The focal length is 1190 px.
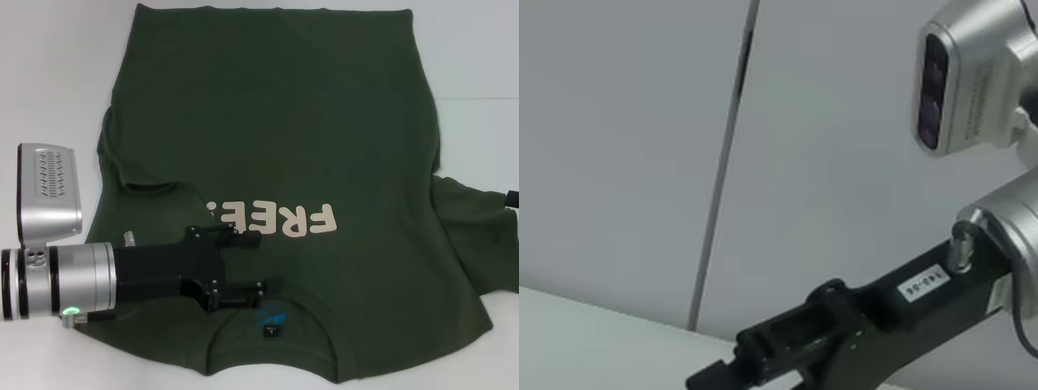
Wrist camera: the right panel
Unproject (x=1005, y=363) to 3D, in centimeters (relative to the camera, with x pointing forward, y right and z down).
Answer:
(77.6, 14.3, 10.7)

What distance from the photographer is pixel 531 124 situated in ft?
2.69

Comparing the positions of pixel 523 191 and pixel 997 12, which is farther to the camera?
pixel 523 191

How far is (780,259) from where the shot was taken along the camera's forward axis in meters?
0.80

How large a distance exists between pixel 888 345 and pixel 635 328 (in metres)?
0.30

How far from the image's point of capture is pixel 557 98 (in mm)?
812

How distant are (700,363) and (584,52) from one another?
0.23 m

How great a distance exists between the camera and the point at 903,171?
771mm

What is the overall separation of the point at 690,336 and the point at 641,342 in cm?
4.6

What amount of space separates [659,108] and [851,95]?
0.13 meters

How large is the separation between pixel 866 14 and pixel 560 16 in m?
0.20

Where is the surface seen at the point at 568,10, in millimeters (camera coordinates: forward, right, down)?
(801, -140, -124)

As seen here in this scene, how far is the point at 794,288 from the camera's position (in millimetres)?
797

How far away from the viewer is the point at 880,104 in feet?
2.52

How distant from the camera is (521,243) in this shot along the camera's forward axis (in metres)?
0.83

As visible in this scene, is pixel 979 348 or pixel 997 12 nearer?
pixel 997 12

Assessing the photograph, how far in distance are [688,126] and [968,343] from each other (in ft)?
0.75

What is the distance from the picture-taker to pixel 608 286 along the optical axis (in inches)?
32.47

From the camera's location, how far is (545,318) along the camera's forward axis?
2.509 ft

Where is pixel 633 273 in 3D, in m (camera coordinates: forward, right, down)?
(0.821, -0.100, 0.054)
